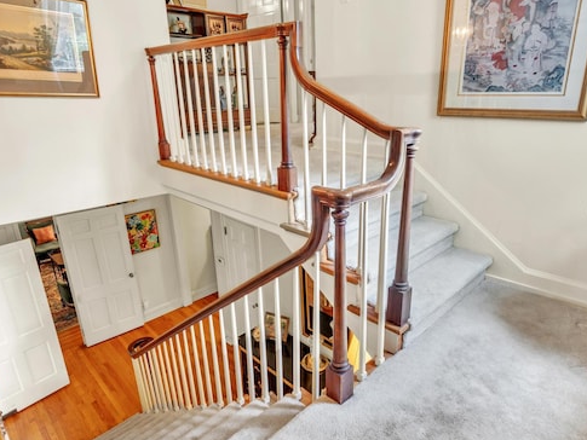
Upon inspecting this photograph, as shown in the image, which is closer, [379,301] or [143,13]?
[379,301]

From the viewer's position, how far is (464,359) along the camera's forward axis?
5.93ft

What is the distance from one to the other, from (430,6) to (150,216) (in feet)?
14.0

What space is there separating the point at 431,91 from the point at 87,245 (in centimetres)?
432

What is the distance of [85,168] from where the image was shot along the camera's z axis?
11.1 feet

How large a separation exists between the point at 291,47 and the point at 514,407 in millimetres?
1976

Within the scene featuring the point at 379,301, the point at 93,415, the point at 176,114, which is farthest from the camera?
the point at 93,415

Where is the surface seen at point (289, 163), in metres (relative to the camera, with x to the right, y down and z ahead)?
(-0.02, -0.33, 2.20)

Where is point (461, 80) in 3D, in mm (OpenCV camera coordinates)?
(1149, -952, 2470)

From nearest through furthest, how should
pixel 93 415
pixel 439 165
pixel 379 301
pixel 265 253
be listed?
pixel 379 301, pixel 439 165, pixel 93 415, pixel 265 253

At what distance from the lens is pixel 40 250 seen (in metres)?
7.19

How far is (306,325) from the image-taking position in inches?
193

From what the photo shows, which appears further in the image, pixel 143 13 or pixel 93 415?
pixel 93 415

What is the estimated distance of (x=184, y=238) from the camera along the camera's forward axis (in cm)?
576

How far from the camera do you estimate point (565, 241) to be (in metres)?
2.23

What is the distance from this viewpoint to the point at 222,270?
5828mm

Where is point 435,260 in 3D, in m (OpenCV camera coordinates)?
(0.99, 0.28, 2.54)

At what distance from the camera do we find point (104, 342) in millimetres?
5169

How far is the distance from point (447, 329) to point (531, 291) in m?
0.84

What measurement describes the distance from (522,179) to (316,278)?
173cm

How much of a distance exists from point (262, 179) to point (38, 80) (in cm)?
200

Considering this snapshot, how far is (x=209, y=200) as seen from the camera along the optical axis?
3.00 m

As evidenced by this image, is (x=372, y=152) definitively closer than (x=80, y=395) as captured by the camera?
Yes
